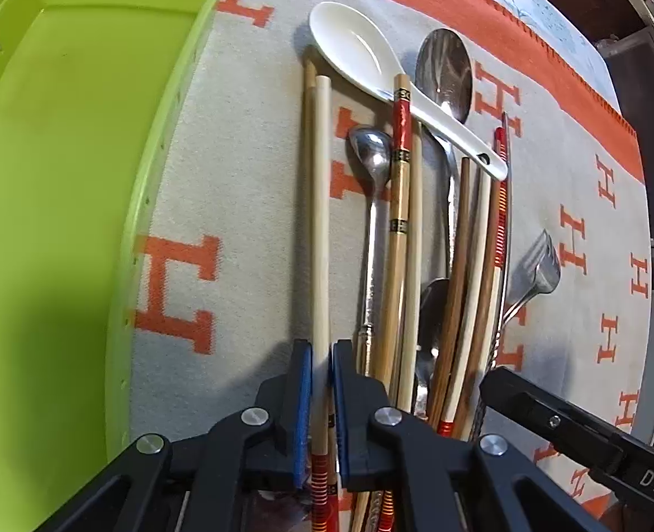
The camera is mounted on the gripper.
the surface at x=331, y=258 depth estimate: 13.5 centimeters
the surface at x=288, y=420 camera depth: 7.9 centimeters
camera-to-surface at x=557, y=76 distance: 22.9 centimeters
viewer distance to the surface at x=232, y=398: 11.8 centimeters
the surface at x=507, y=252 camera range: 16.1 centimeters
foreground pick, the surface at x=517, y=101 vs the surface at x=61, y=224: the surface at x=61, y=224
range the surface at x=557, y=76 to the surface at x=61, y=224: 36.6 centimeters
